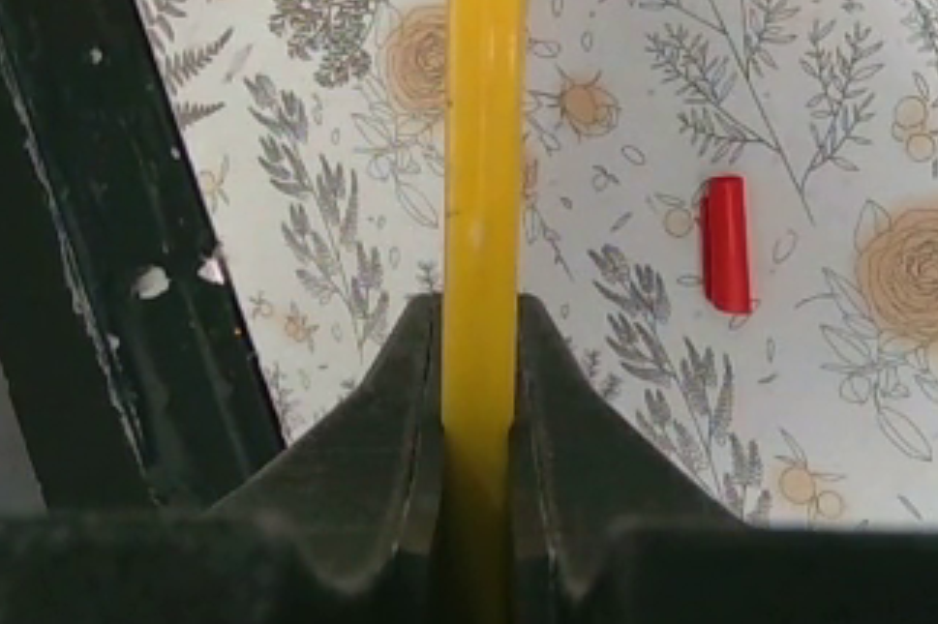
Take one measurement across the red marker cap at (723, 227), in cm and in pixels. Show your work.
True size ~ 4.1 cm
Opposite edges: (721, 178), (728, 312)
Size in pixels = sqrt((728 - 721)**2 + (312 - 178)**2) = 134 px
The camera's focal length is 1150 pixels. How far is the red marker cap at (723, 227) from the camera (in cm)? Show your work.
Depth = focal length * true size / size in pixels = 1150 * 4.1 / 134 = 35.2 cm
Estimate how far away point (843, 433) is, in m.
0.347
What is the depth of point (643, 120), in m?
0.362
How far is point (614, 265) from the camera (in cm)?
37.0
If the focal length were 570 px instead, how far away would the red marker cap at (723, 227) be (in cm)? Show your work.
Depth = focal length * true size / size in pixels = 570 * 4.1 / 134 = 17.4 cm
